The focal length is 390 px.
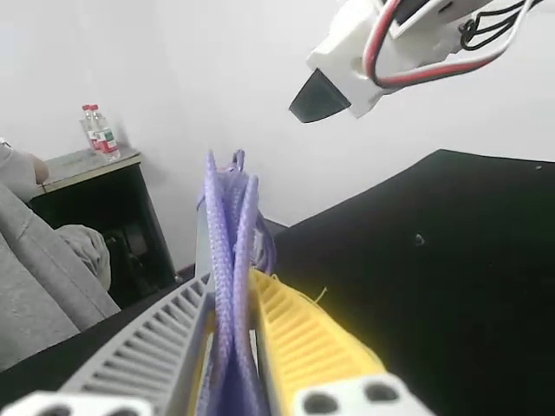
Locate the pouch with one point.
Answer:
[231,251]

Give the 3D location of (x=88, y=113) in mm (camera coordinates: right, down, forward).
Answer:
(-623, -314, 1377)

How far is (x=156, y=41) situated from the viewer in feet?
4.55

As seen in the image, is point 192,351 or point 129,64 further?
point 129,64

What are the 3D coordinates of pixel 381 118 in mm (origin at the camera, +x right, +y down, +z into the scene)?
(257, -192, 891)

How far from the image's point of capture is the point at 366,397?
7.5cm

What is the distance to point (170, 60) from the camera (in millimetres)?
1426

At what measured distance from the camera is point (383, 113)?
2.895ft

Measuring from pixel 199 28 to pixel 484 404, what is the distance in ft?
4.02

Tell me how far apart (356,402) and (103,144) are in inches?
59.43

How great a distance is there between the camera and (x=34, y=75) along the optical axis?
4.268ft

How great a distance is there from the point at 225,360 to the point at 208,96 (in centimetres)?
131.5

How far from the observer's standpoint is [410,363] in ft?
1.10

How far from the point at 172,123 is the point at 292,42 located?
673mm

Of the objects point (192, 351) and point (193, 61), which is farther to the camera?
point (193, 61)

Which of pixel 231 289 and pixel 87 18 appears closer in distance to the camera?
pixel 231 289

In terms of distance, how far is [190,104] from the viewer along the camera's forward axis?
1449mm

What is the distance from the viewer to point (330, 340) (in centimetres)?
9.4
